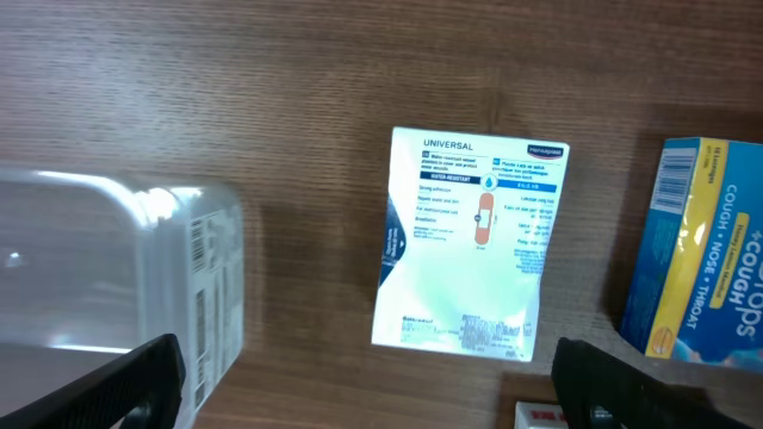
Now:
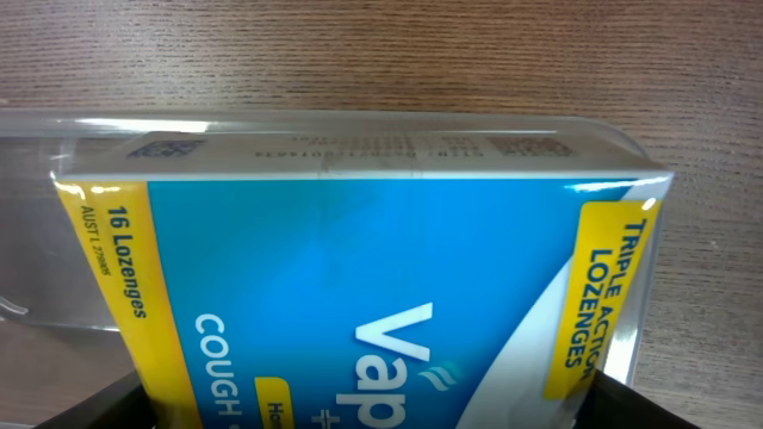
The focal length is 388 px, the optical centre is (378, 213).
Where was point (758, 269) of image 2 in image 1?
hidden
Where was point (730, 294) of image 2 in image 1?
hidden
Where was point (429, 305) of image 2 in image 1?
out of view
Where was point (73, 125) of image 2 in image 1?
out of view
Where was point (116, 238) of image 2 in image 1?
moved
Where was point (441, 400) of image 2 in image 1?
out of view
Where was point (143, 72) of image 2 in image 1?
out of view
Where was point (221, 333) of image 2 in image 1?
moved
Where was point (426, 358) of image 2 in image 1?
out of view
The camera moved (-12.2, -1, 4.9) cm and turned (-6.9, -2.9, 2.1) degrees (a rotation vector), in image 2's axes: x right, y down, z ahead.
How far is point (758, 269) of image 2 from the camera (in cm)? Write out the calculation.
In image 1: hidden, so can't triangulate
Estimated depth ≈ 17.8 cm
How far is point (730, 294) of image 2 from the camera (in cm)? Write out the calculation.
In image 1: hidden, so can't triangulate
Estimated depth ≈ 18.2 cm
